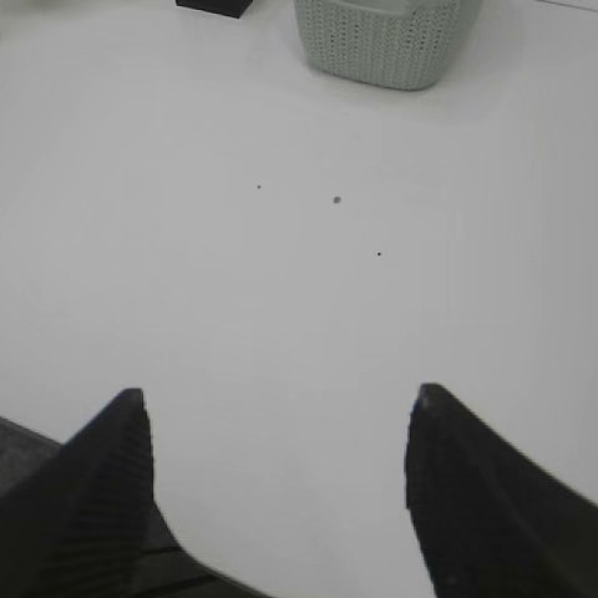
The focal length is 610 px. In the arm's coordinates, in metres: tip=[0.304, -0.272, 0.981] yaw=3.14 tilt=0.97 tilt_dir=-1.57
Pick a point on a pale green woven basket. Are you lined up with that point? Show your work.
Pale green woven basket: at (399, 44)
Where the gripper would land if lowered straight down: (274, 554)
Gap right in the image ≈ 0.105 m
Gap up in the image ≈ 0.366 m
Image right, in the arm's axes = (cos(yaw), sin(yaw)) = (cos(3.14), sin(3.14)) = (-1.000, 0.002)
Image up, in the arm's axes = (-sin(yaw), cos(yaw)) = (-0.002, -1.000)
Move = gap right × image right + gap up × image up = 0.105 × (-1.000, 0.002) + 0.366 × (-0.002, -1.000) = (-0.106, -0.366) m
New position = tip + move = (0.304, -0.272) + (-0.106, -0.366) = (0.198, -0.638) m
Distance to move = √((-0.106)² + (-0.366)²) = 0.381 m
Lined up (within 0.02 m)? 0.381 ≥ 0.02, so no
